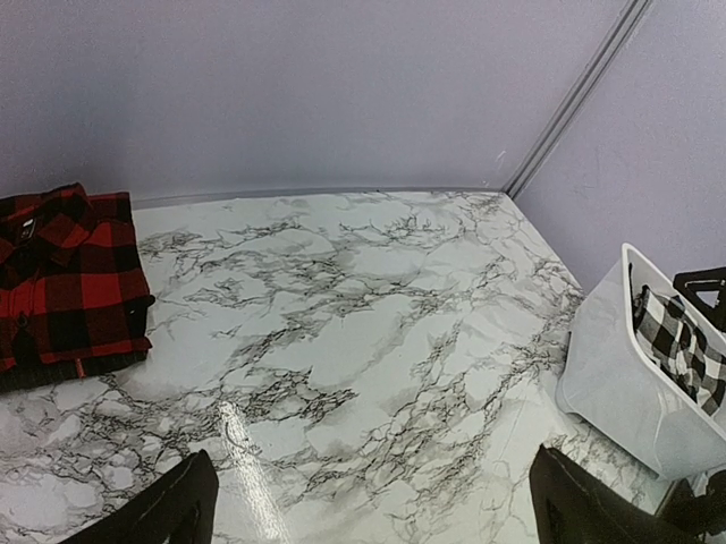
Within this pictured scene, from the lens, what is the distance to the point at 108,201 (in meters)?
0.381

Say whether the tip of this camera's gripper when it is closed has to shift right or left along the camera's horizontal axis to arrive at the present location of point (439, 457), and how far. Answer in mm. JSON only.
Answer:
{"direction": "right", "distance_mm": 75}

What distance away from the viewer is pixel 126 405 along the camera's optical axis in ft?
0.989

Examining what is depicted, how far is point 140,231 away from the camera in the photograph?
42.9 cm

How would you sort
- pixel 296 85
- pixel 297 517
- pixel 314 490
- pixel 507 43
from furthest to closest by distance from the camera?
pixel 507 43, pixel 296 85, pixel 314 490, pixel 297 517

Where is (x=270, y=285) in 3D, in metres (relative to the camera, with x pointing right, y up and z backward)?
(-0.120, -0.007, -0.453)

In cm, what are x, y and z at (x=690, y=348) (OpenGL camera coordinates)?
(51.0, -11.0, -45.6)

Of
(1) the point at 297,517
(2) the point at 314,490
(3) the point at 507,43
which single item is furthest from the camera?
(3) the point at 507,43

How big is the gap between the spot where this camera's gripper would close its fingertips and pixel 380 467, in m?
0.295

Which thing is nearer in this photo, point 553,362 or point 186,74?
point 186,74

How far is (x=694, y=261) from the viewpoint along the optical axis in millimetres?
543

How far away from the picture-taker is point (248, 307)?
42.2 cm

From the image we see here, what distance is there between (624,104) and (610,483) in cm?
69.8

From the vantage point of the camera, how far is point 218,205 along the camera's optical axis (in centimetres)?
50.4

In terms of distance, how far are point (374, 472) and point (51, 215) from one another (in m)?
0.436

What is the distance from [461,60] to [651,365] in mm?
505

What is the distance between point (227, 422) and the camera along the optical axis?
1.090 ft

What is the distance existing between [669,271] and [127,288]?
86.4 cm

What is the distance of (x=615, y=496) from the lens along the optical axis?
6.1 cm

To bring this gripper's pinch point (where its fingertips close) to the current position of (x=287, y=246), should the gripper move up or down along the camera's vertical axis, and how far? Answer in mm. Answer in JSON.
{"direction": "up", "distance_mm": 97}

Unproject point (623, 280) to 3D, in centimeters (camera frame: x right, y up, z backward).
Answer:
(34.4, -0.1, -44.3)

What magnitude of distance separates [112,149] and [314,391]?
1.270 feet

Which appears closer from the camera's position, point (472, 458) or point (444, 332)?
point (472, 458)

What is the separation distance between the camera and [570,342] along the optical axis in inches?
21.75

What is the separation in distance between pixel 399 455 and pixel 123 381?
0.957ft

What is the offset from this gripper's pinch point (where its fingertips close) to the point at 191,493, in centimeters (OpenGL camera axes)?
(-4.6, 0.0, 1.5)

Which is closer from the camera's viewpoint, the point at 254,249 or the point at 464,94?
the point at 254,249
